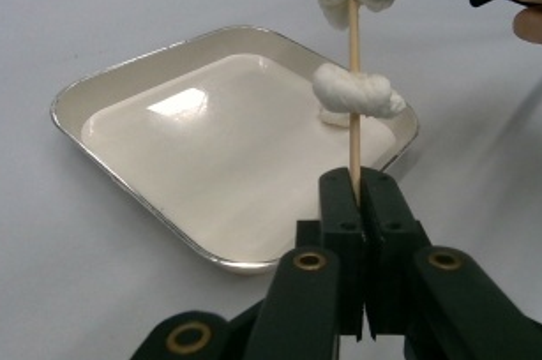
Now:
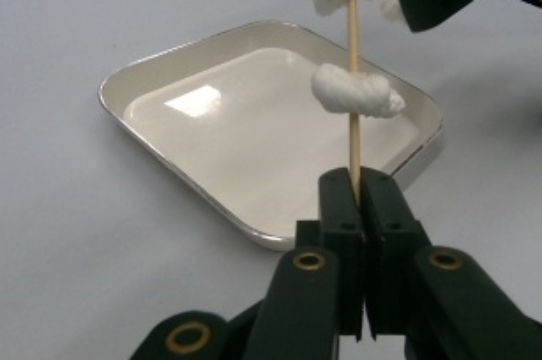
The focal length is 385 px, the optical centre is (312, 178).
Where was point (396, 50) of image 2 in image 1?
[374, 53]
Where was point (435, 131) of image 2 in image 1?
[412, 140]
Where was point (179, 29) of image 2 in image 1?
[146, 36]
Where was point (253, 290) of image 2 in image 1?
hidden
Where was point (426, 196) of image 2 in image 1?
hidden
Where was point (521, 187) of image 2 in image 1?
[503, 196]
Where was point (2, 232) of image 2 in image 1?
out of view
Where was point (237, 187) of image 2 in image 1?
[203, 207]
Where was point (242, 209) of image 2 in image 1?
[208, 231]
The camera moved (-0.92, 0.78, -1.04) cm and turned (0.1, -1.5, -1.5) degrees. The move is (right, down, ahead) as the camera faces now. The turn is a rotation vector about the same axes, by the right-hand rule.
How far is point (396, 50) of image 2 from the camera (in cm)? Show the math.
Same point in image 1: (374, 53)
Lens distortion: small
Without the rotation = (374, 53) rotated by (-0.1, 1.5, 1.5) degrees = (388, 55)
Shift in x = 388 − 396 = -8 px, too small to triangulate
Depth ≈ 31.6 cm
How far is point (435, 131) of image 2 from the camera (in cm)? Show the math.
Same point in image 1: (412, 140)
Lens distortion: small
Without the rotation = (412, 140) rotated by (-0.1, 1.5, 1.5) degrees = (424, 143)
Shift in y = 143 − 131 = 12 px
Pixels from centre = 143 − 178 = -35 px
Depth = (focal length × move down − pixels from centre × move ahead) / shift = (385 × 0.78 − (-35) × (-1.04)) / 12 = (300.3 − 36.4) / 12 = 263.9 / 12 = 22.0 cm
